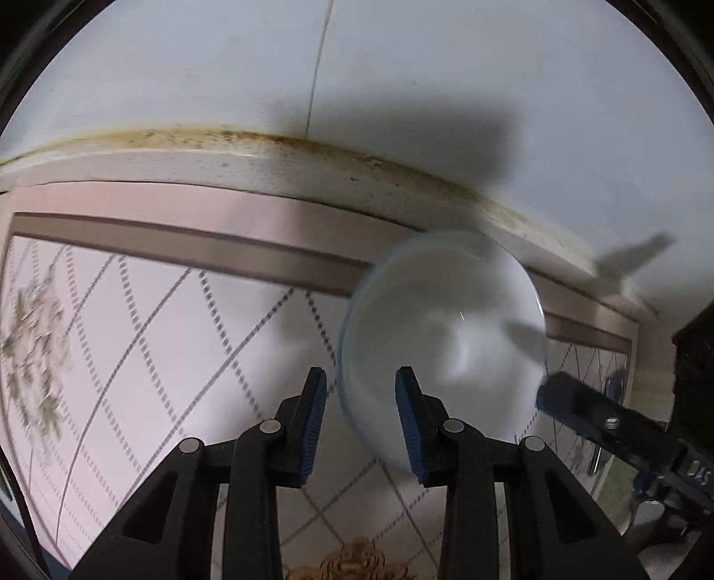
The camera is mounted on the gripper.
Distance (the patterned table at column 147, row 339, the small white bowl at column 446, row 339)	18.3 centimeters
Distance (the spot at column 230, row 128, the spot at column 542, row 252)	22.1 centimeters
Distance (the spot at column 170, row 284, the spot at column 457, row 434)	16.6 centimeters
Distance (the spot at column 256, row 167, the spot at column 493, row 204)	14.0 centimeters
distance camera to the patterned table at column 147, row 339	13.2 centimeters
